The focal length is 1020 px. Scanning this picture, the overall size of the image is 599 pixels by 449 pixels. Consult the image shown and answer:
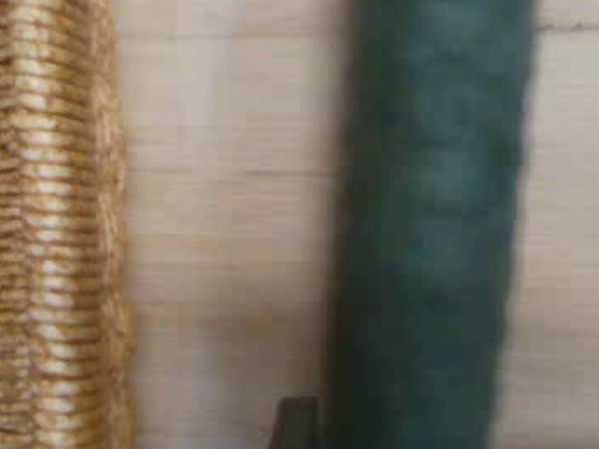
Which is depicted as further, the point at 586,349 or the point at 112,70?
the point at 112,70

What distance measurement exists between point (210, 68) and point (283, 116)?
21 mm

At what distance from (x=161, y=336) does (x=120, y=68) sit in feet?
0.214

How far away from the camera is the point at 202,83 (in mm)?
245

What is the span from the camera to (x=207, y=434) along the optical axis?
0.245 meters

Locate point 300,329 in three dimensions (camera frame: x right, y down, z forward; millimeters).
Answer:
(0, 25, 239)

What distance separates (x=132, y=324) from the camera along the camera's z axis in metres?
0.248

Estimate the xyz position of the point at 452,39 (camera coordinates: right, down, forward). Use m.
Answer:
(0.034, -0.041, 0.228)

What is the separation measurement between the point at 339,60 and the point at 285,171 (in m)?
0.029

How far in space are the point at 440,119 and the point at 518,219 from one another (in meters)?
0.028

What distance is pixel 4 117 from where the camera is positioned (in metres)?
0.242

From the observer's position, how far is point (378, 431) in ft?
0.767

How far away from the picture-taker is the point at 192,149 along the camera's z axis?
245mm

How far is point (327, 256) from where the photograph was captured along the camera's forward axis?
0.777 feet

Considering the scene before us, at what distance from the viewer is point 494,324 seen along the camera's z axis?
227 millimetres

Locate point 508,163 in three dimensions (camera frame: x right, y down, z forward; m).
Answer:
(0.046, -0.014, 0.226)

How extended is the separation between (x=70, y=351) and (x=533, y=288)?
0.336ft

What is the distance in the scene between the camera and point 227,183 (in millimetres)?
243

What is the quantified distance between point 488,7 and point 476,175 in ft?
0.122
